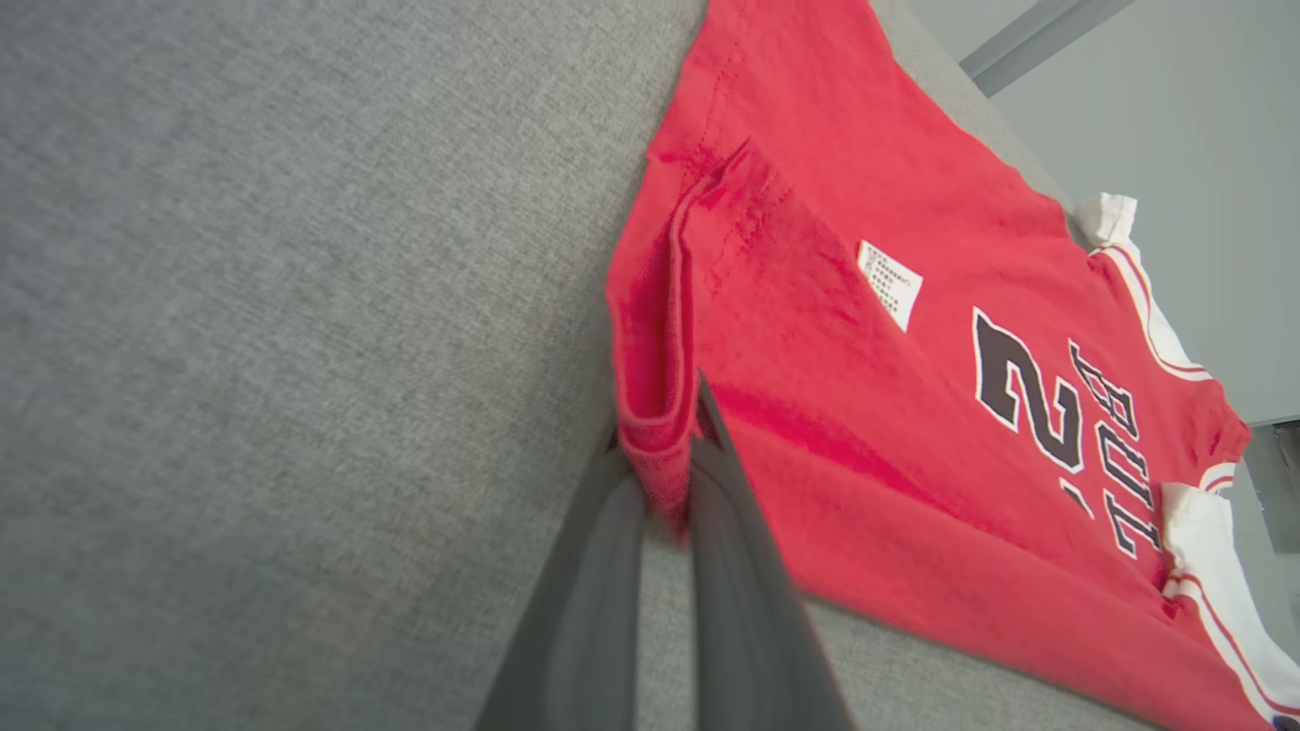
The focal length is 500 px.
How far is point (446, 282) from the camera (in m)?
0.102
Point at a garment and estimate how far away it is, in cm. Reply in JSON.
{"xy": [972, 407], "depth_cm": 16.8}
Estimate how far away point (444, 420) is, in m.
0.097
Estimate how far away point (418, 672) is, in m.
0.088
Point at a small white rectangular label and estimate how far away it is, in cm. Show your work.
Pixel: (896, 282)
Opposite edges: (862, 241), (912, 304)
Size in the image = √((912 − 862)² + (304 − 241)²) = 80 px
True size ≈ 2.9 cm
Distance = focal length × true size / size in the image = 500 × 2.9 / 80 = 18.1 cm
